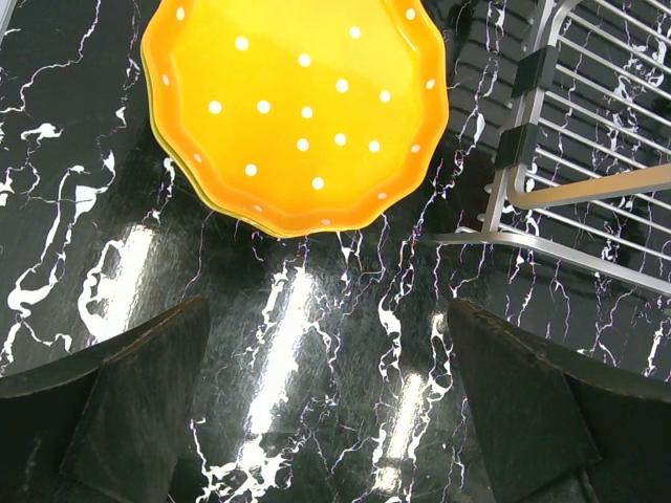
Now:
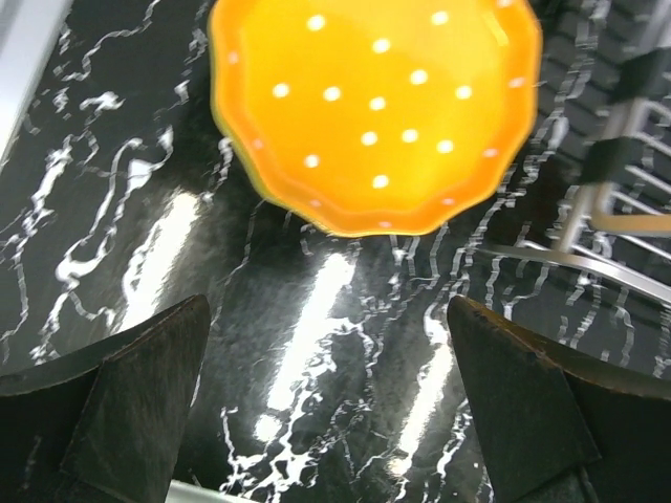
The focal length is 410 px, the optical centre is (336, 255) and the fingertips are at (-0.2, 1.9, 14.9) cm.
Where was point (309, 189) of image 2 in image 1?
[252, 196]
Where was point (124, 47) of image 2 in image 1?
[59, 79]
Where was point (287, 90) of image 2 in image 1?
[221, 107]
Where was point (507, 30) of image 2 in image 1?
[417, 39]
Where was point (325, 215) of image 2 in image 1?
[270, 218]
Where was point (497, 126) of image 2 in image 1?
[418, 124]
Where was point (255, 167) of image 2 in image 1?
[197, 180]
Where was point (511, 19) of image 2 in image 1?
[418, 29]
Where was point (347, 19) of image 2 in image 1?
[269, 38]
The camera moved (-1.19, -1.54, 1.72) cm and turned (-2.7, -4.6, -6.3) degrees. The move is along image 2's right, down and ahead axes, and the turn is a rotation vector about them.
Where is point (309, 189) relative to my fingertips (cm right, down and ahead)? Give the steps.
Same point in image 1: (252, 196)
Lens distortion: small
Corrected for the turn = (252, 196) rotated by (2.7, 4.6, 6.3) degrees = (293, 170)
Shift in y = 170 - 189 = -19 px
Pixels from centre = 170 - 255 = -85 px
Depth = (focal length * move down - pixels from centre * move ahead) / shift = (410 * (-1.54) - (-85) * 1.72) / (-19) = (-631.4 - (-146.2)) / (-19) = -485.2 / (-19) = 25.5 cm
Right of the camera = (x - centre x) * depth / focal length = (309 - 336) * 25.5 / 410 = -1.7 cm
Down from the camera = (y - centre y) * depth / focal length = (189 - 255) * 25.5 / 410 = -4.1 cm
From the fingertips = (right, down, depth) - fingertips = (-1.7, -4.1, 25.5) - (-0.2, 1.9, 14.9) = (-1.5, -6.0, 10.6) cm
Would closing now pinch that exact spot? no
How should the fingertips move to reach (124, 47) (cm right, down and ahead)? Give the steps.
Same point in image 1: (59, 79)
Lens distortion: small
Corrected for the turn = (59, 79) rotated by (2.7, 4.6, 6.3) degrees = (120, 38)
Shift in y = 38 - 47 = -9 px, too small to triangulate
Estimated depth ≈ 25.6 cm
Right of the camera ≈ -13.5 cm
Down from the camera ≈ -13.2 cm
From the fingertips = (right, down, depth) - fingertips = (-13.5, -13.2, 25.6) - (-0.2, 1.9, 14.9) = (-13.3, -15.1, 10.7) cm
Would closing now pinch that exact spot? no
